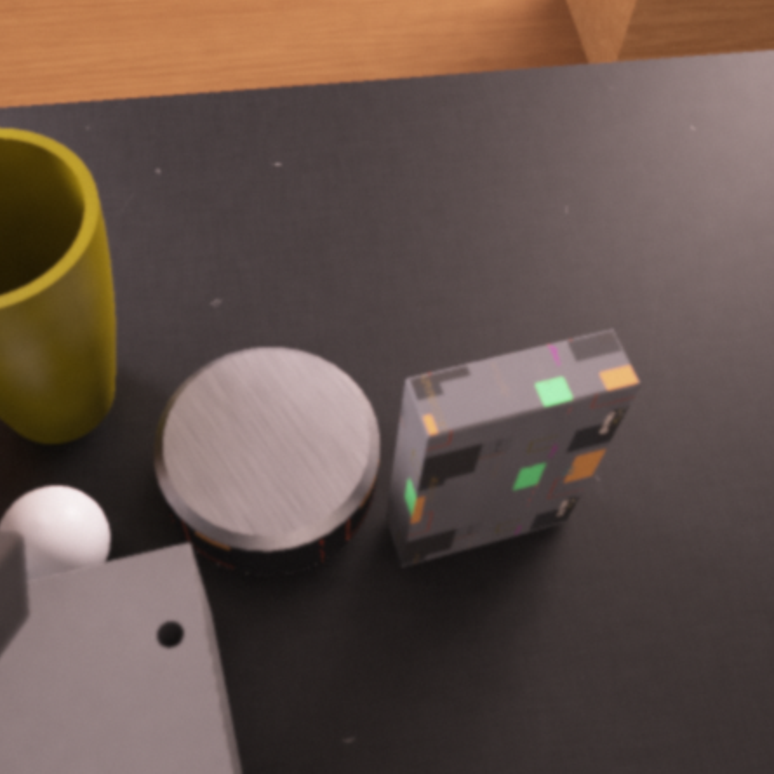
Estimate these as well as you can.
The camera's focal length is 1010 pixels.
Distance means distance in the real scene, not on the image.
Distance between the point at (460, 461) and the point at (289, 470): 3 in
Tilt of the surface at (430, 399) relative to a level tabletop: 0°
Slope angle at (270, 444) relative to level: 0°
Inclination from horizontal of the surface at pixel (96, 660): 0°
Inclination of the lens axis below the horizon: 60°
